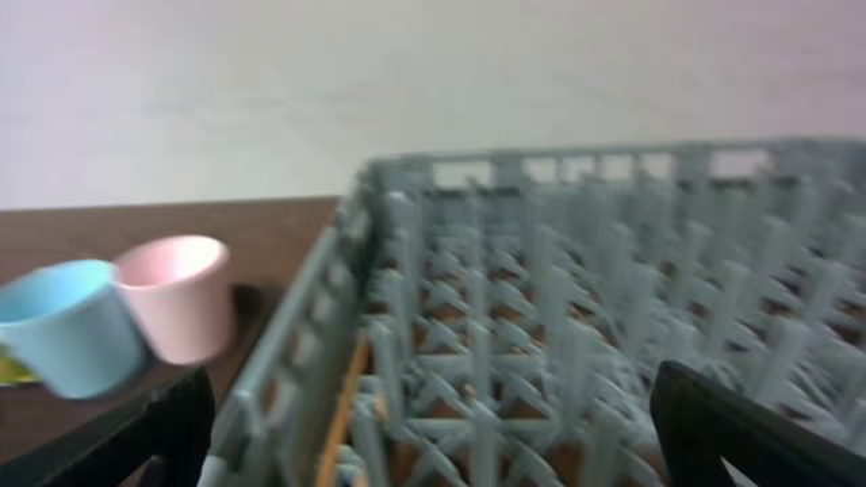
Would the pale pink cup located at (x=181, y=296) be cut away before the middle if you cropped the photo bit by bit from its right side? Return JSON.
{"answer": "no"}
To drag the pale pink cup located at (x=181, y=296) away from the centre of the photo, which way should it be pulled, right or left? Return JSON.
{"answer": "left"}
